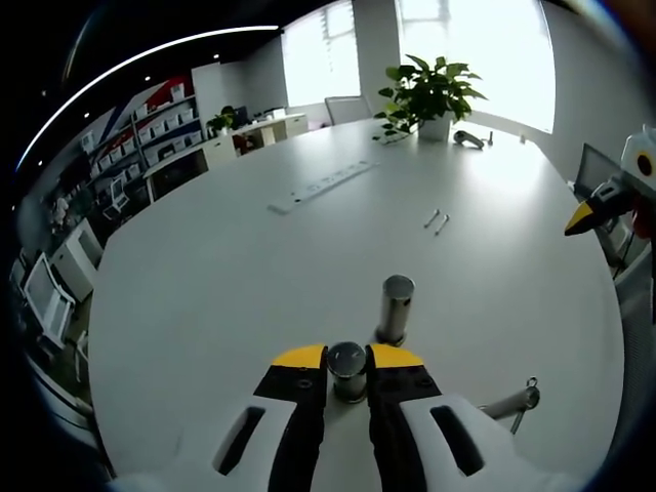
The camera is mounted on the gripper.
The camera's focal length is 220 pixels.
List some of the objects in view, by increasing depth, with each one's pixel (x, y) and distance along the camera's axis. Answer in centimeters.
white power strip: [285, 205]; 35.5 cm
green potted plant: [424, 97]; 57.8 cm
office chair: [342, 110]; 136.3 cm
green potted plant: [218, 124]; 214.0 cm
white storage box: [187, 116]; 282.9 cm
white storage box: [196, 137]; 320.1 cm

